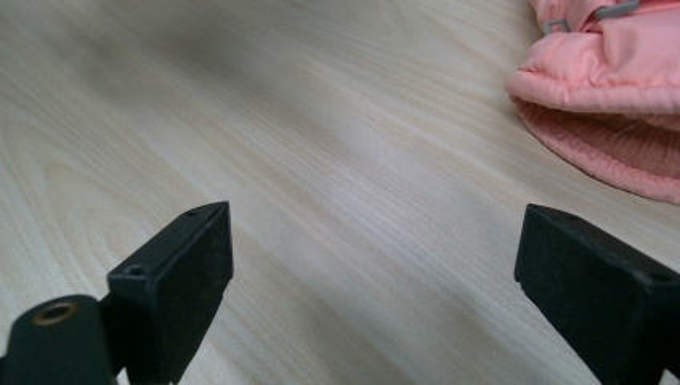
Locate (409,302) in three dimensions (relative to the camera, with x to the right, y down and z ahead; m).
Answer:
(0.025, 0.038, 0.121)

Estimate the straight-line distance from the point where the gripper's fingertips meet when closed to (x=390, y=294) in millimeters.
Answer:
33

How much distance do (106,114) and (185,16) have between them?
0.254 feet

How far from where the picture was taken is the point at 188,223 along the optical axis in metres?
0.076

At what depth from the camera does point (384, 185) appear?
0.472ft

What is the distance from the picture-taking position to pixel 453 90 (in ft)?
0.543

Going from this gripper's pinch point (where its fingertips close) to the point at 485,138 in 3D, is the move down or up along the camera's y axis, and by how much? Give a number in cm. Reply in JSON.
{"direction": "up", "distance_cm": 3.0}

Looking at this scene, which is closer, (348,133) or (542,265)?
(542,265)

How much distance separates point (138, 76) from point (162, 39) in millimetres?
29

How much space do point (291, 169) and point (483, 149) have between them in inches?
3.26

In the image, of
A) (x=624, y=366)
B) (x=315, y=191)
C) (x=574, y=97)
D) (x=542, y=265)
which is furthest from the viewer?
(x=315, y=191)

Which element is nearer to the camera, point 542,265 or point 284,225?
point 542,265

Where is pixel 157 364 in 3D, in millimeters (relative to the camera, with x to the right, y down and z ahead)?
(-32, 30, 60)

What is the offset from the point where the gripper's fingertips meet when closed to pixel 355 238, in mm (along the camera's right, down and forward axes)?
(-3, 11, 22)

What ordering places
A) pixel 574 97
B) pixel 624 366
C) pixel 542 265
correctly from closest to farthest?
pixel 624 366 < pixel 542 265 < pixel 574 97

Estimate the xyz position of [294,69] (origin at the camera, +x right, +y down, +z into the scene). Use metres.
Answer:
(-0.023, -0.063, 0.179)

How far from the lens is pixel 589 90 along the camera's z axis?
0.113 m

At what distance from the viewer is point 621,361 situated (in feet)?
0.207

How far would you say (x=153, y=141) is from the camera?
0.163 metres

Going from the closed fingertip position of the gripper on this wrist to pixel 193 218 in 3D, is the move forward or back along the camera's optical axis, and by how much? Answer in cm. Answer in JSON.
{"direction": "back", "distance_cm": 3.4}

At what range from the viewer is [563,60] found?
4.80 inches

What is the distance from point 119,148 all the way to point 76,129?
29 millimetres

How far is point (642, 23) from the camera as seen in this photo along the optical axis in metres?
0.113

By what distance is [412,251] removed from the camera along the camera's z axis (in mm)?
130

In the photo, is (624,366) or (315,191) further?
(315,191)

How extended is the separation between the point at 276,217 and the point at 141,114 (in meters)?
0.092

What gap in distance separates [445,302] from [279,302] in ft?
0.190
